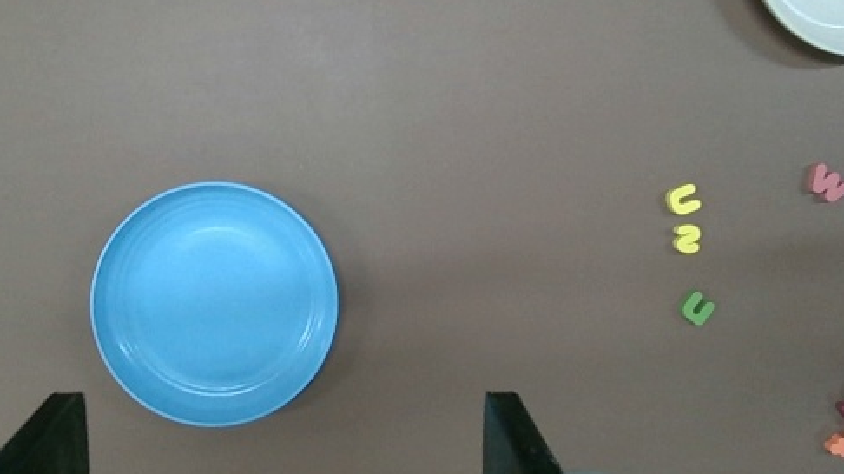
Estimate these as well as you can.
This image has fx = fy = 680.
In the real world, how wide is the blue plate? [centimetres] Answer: 19.9
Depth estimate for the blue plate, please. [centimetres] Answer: 55.7
